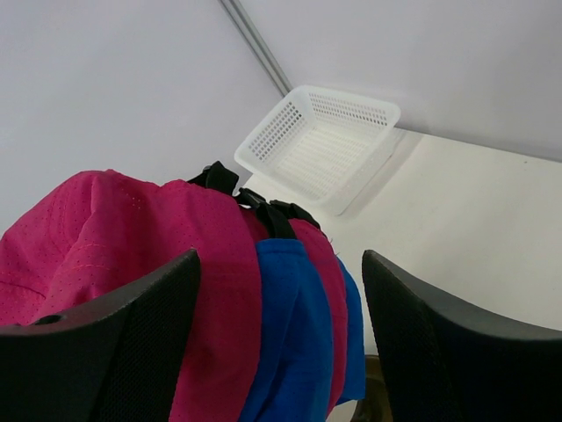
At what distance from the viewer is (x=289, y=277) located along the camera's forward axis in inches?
6.97

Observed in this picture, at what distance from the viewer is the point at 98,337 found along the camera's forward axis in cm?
6.8

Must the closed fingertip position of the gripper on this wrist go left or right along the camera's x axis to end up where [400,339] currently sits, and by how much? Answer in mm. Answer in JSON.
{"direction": "right", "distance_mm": 35}

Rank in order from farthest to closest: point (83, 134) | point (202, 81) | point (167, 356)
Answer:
point (202, 81)
point (83, 134)
point (167, 356)

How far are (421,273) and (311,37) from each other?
522 mm

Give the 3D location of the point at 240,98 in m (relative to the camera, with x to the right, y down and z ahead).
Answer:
(-0.118, -0.302, 0.906)

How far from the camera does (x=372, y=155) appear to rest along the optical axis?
656 millimetres

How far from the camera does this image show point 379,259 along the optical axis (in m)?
0.13

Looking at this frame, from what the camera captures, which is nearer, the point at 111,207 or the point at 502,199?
the point at 111,207

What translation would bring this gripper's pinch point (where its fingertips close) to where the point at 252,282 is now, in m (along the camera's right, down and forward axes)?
(-0.015, 0.017, 0.018)

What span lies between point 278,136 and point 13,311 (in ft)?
2.55

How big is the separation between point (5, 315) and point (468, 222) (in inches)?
23.49

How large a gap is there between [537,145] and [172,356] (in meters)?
0.65

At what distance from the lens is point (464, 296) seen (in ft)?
1.67

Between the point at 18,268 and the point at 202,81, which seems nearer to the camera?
the point at 18,268

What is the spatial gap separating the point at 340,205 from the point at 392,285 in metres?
0.58

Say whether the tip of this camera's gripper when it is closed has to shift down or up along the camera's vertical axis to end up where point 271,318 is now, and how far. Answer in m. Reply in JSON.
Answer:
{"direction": "down", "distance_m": 0.035}

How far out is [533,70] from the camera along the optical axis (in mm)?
458

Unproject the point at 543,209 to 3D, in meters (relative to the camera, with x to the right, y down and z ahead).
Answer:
(0.394, -0.006, 0.517)

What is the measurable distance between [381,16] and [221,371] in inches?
23.20

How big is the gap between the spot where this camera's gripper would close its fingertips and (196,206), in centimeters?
6.1

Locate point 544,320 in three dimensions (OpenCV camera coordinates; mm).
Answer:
(340, 140, 443)

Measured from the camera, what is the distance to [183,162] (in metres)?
0.87

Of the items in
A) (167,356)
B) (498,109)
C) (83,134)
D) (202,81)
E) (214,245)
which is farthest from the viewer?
(202,81)

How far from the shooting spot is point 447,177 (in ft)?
2.08

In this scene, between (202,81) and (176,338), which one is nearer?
(176,338)

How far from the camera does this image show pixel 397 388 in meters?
0.10
